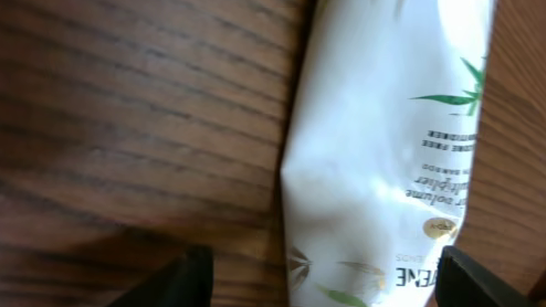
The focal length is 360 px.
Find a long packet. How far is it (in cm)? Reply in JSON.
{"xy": [377, 167], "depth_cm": 10.9}
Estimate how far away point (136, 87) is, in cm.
9.5
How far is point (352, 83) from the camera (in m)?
0.105
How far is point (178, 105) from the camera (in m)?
0.102
